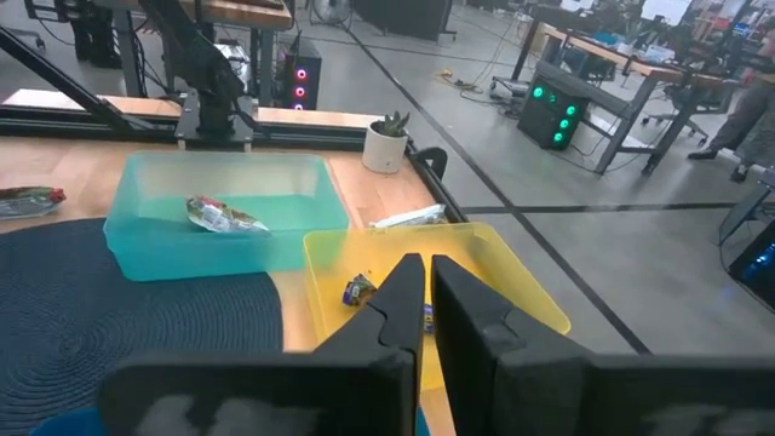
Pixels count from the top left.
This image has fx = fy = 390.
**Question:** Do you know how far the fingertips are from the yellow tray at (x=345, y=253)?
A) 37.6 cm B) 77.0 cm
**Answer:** A)

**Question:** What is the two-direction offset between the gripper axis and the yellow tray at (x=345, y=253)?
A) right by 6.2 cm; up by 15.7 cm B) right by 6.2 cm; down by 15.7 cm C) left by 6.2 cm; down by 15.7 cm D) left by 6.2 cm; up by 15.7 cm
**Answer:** C)

